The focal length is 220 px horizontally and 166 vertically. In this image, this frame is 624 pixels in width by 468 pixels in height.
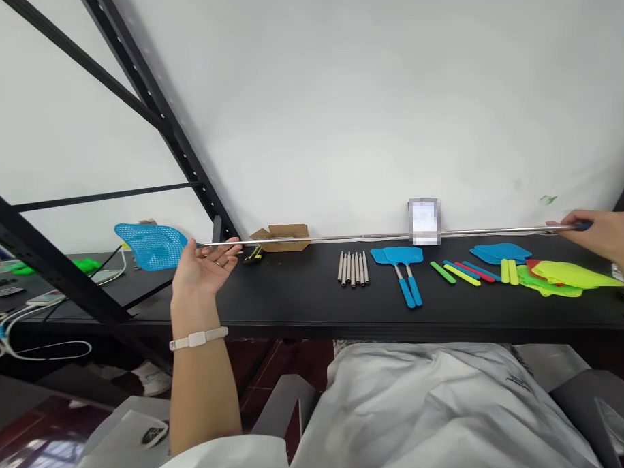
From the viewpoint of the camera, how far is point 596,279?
275 millimetres

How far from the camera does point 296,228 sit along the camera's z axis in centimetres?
75.3

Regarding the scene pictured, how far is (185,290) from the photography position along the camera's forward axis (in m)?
0.32

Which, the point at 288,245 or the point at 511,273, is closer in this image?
the point at 511,273

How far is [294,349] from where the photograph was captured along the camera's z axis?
1064 millimetres

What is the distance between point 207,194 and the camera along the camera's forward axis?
0.76 m

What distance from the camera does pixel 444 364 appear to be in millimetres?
339

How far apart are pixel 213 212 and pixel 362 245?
0.50 meters

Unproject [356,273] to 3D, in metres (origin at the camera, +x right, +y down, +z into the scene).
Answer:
(0.104, 0.119, 0.480)

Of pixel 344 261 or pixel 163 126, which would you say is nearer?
pixel 344 261

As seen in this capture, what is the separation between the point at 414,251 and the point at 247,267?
0.48 meters

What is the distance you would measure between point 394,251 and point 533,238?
0.41 meters

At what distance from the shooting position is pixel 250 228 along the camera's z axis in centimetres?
80.8

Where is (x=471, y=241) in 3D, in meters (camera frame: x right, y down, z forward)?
(0.462, 0.026, 0.541)

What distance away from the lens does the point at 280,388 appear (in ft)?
1.18

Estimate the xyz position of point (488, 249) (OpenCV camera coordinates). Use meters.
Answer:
(0.443, 0.051, 0.457)

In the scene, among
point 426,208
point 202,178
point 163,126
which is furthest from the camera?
point 202,178

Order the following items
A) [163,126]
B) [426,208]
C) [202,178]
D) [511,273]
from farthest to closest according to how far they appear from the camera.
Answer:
[202,178]
[163,126]
[426,208]
[511,273]

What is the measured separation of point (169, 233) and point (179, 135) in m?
0.45

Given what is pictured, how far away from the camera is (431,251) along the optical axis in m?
0.52

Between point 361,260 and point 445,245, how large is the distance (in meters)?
0.25

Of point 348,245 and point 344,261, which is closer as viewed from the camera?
point 344,261

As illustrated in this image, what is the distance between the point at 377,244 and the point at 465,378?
426mm
